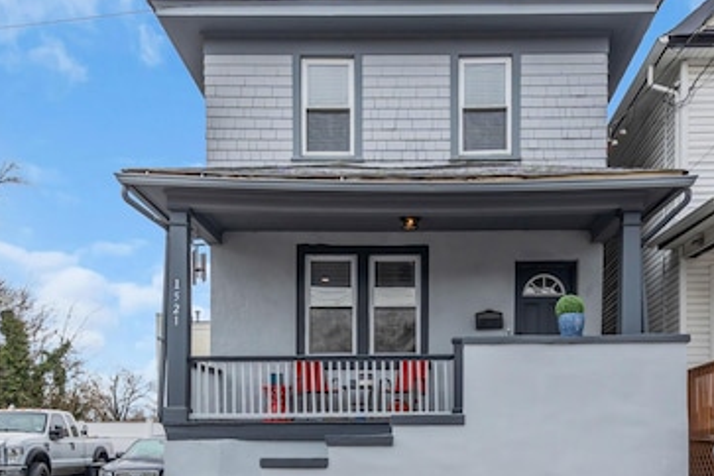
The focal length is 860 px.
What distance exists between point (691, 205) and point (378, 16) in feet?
18.5

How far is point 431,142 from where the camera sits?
1305 cm

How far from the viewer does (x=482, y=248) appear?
12625 mm

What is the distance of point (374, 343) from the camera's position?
12.5m

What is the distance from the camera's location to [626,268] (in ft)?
34.8

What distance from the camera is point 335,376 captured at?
11.2 metres

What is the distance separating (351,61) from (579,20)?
11.3ft

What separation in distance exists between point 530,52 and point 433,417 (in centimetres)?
629

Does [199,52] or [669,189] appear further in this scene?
[199,52]

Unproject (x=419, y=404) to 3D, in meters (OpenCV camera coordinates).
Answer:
(0.75, 1.97, 10.07)

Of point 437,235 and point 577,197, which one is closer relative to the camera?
point 577,197

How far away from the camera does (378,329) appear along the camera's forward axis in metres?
12.6

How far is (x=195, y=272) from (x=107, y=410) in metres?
36.8

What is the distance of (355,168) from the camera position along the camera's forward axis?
1274cm

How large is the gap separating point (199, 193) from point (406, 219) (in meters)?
2.84

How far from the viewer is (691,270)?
13.1 meters

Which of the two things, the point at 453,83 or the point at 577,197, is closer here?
the point at 577,197

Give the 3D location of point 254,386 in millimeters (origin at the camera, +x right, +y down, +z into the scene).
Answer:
(-1308, 1909, 11008)

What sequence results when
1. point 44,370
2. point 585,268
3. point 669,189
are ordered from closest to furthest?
point 669,189 → point 585,268 → point 44,370

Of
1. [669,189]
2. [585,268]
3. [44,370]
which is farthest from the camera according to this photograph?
[44,370]

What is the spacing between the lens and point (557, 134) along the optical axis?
42.5ft

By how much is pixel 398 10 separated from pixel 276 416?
626 centimetres

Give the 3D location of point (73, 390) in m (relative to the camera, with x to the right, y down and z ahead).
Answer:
(-13.85, 7.50, 42.50)
